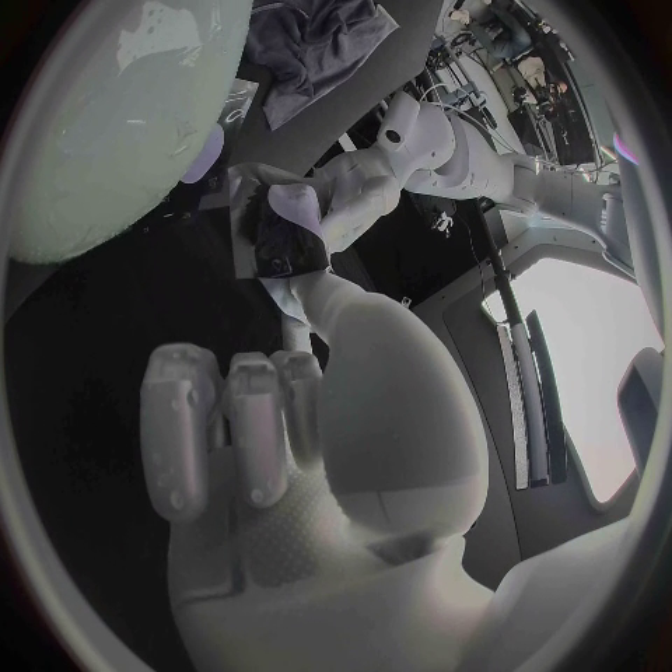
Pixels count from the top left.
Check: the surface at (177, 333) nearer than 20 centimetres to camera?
No.
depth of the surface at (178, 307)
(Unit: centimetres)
49.0 centimetres.
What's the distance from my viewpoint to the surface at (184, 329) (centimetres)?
49.0 centimetres.
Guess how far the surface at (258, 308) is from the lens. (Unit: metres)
0.804 metres.
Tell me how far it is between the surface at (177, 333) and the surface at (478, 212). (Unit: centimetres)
101.0 centimetres.
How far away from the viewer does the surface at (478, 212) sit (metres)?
0.458 metres.
